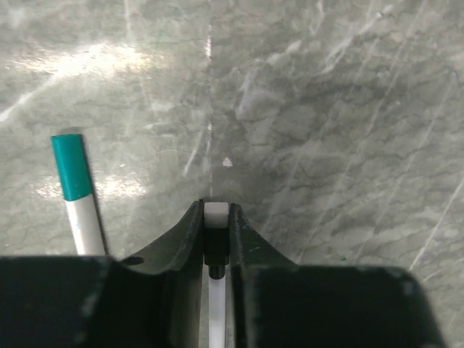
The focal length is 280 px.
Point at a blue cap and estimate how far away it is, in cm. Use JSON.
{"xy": [68, 145], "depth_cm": 13.1}
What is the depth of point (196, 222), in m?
0.112
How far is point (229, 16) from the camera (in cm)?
13.0
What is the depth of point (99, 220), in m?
0.149
